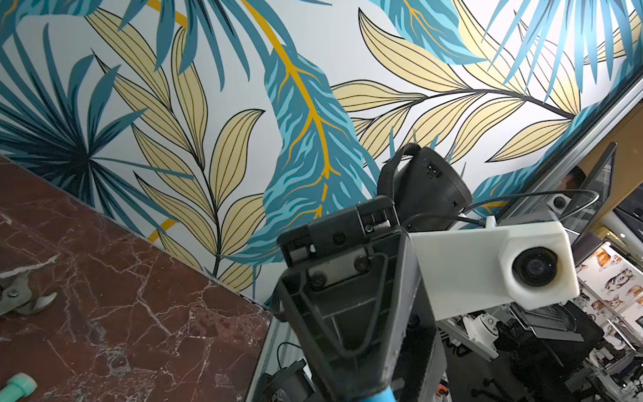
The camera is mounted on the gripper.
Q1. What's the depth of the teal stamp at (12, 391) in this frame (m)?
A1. 0.425

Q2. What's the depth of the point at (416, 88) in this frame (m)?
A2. 0.630

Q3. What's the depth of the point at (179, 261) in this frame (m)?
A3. 0.746

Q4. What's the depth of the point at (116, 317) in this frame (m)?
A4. 0.582

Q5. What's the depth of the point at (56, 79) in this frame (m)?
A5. 0.713

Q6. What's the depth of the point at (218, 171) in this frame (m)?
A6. 0.736

